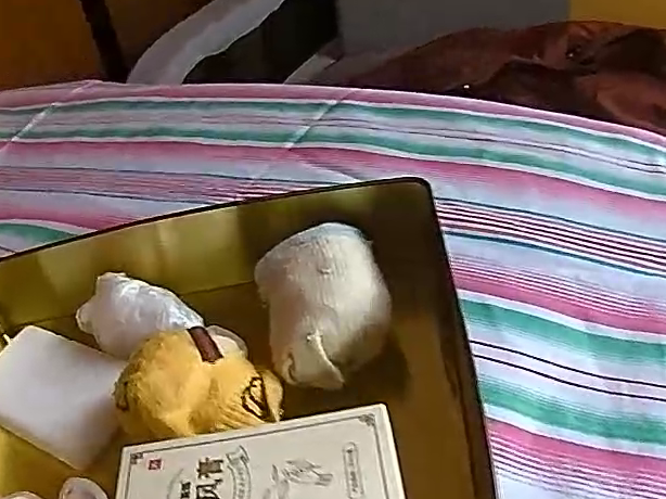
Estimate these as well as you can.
> Rotate the picture 90 degrees clockwise. Does the white soap bar end up above or below the cream sock roll?
above
> A point further along the ray from the white soap bar past the cream sock roll lies on which side of the cream sock roll, left or right?
right
> Is there more horizontal room between the yellow plush and the right edge of the photo than between it and the left edge?
yes
